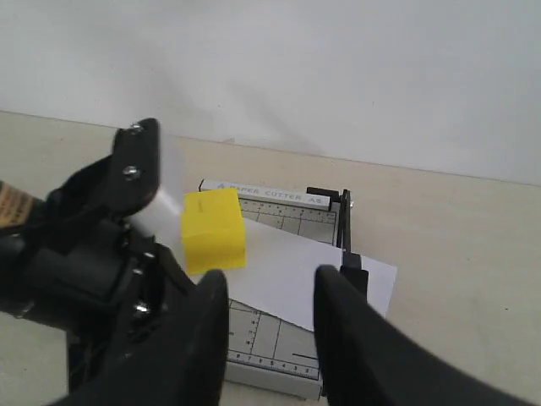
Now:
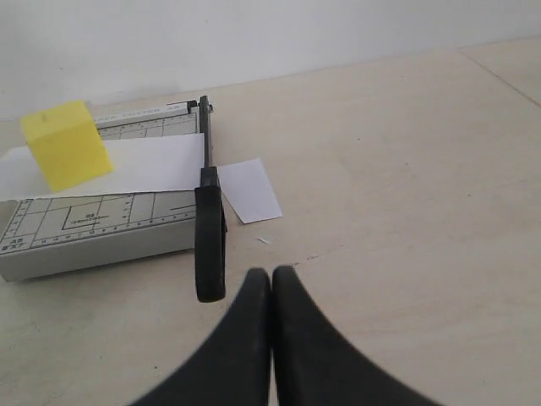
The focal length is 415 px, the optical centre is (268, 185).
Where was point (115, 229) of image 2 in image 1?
[238, 357]
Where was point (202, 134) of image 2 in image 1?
[339, 251]
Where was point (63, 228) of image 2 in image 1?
hidden
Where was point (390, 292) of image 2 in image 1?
out of view
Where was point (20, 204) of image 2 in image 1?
hidden
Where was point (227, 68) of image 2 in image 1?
[377, 148]
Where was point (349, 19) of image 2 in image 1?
[534, 141]
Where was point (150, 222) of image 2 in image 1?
[271, 364]
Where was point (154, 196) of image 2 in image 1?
[279, 325]
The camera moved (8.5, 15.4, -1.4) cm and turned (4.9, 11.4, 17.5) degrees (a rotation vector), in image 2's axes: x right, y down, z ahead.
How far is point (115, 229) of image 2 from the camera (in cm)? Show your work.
Match in image 1: (238, 357)
Lens distortion: small
With the camera's turn undone = (238, 357) rotated by (-4.9, -11.4, -17.5) degrees = (214, 418)
Parallax in y = 418 - 229 = 189 px
Pixels from centre = 418 - 185 = 233 px
Depth = (focal length × move down - pixels from centre × move ahead) / parallax = (415 × 15.4 - 233 × (-1.4)) / 189 = (6391 - (-326.2)) / 189 = 6717.2 / 189 = 35.5 cm
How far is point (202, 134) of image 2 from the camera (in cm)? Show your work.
Match in image 1: (339, 251)
Lens distortion: small
With the camera's turn undone = (339, 251) rotated by (-4.9, -11.4, -17.5) degrees = (279, 274)
Parallax in y = 274 - 134 = 140 px
Pixels from centre = 274 - 185 = 89 px
Depth = (focal length × move down - pixels from centre × move ahead) / parallax = (415 × 15.4 - 89 × (-1.4)) / 140 = (6391 - (-124.6)) / 140 = 6515.6 / 140 = 46.5 cm
